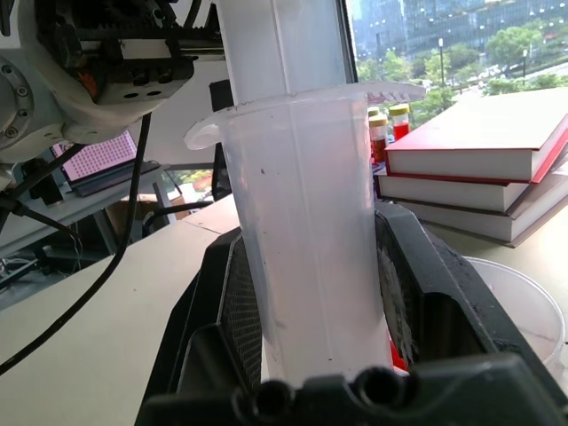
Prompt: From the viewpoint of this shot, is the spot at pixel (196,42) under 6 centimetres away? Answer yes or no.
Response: no

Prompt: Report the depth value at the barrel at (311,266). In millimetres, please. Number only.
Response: 82

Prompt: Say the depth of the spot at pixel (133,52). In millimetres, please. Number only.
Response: 127

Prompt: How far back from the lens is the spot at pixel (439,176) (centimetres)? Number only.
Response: 41.4

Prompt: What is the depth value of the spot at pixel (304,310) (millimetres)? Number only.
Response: 86

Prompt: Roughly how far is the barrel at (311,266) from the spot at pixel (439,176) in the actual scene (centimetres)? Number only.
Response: 38.3

